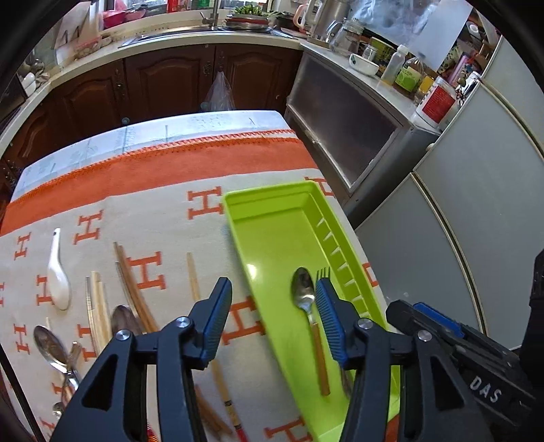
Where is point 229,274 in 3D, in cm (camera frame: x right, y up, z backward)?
(-4.5, -4.7, -22.2)

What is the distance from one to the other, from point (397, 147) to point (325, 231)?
401mm

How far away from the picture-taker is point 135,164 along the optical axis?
0.264 meters

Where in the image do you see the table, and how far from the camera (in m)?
[170, 211], 0.242 m

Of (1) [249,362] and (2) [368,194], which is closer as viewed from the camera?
(1) [249,362]

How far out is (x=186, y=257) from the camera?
0.720ft

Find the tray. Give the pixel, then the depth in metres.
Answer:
(272, 218), 0.266 metres

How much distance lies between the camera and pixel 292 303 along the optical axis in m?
0.218

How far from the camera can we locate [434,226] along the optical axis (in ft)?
1.331

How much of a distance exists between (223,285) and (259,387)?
0.139m

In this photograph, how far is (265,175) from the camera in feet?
0.994

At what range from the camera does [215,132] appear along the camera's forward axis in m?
0.337

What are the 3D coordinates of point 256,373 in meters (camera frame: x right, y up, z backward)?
(-0.015, -0.143, -0.175)

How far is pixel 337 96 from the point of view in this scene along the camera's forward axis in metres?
0.588

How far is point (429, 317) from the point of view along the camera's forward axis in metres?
0.098

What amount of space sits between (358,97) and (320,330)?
0.638 m

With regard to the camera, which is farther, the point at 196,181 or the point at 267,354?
the point at 196,181

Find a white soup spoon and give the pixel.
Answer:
[58, 275]

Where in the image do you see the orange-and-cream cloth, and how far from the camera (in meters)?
(163, 170), 0.270 meters

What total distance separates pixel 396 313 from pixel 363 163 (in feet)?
1.855

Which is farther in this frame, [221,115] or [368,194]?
[368,194]

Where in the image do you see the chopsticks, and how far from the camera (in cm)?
(131,282), 18.7 cm
